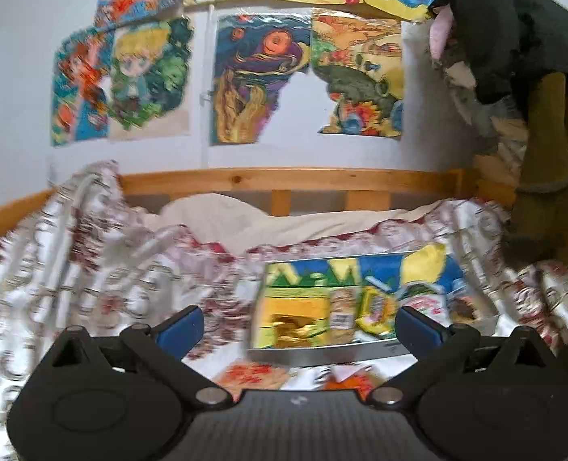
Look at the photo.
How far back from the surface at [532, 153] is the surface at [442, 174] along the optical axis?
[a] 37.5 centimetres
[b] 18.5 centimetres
[a] 37.5 centimetres
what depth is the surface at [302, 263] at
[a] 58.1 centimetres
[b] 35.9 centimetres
[a] 58.1 centimetres
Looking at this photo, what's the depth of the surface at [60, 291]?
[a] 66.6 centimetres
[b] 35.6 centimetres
[b] 35.6 centimetres
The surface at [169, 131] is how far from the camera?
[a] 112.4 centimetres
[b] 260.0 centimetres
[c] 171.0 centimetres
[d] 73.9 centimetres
[d] 73.9 centimetres
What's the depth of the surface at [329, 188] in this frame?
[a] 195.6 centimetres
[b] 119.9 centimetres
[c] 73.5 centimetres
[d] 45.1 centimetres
[c] 73.5 centimetres
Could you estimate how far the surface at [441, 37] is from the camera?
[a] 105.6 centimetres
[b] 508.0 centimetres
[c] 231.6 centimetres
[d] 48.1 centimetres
[d] 48.1 centimetres
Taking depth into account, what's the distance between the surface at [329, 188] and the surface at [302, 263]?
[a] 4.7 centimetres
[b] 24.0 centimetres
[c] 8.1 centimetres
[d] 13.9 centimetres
[b] 24.0 centimetres
